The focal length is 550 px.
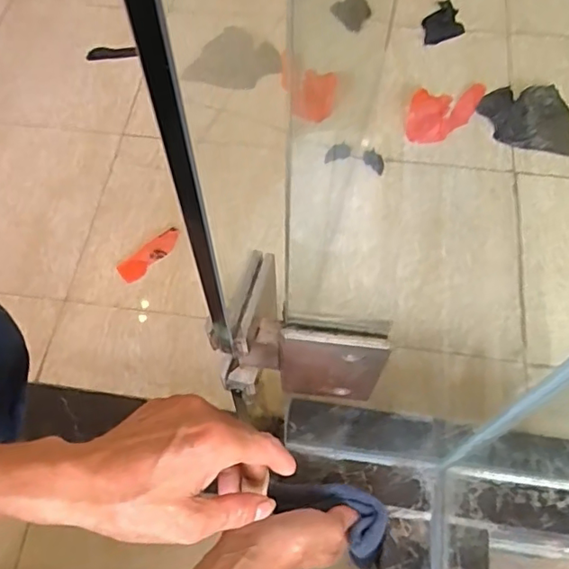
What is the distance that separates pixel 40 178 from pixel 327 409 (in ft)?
1.89

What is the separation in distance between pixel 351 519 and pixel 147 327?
36.0 centimetres

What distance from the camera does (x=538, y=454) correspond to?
1.678 ft

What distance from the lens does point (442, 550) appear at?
0.48 m

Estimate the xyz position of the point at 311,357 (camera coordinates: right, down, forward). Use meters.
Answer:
(0.014, 0.039, 0.290)

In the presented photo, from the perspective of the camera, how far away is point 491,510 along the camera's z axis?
1.622 ft

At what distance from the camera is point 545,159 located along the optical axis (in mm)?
830

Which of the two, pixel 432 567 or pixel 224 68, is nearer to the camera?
pixel 432 567

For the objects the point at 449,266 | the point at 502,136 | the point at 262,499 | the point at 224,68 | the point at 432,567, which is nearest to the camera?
the point at 262,499

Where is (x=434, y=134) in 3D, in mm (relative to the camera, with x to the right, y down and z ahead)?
(222, -222, 849)

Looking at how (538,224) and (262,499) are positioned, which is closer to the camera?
(262,499)

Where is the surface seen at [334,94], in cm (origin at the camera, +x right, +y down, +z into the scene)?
(7.7, -29.5, 88.7)

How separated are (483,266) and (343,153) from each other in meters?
0.26

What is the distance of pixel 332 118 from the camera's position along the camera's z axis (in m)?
0.86

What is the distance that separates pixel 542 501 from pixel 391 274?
0.33 meters

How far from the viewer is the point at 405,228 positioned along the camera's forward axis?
2.551 feet

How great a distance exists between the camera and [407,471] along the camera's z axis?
1.677ft

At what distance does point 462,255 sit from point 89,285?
502 millimetres

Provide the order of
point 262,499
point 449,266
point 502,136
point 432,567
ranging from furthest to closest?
point 502,136 → point 449,266 → point 432,567 → point 262,499

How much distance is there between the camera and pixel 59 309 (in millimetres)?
730

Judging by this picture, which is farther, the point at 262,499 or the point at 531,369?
the point at 531,369

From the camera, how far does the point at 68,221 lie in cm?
82.1

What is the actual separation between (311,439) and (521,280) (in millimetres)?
380
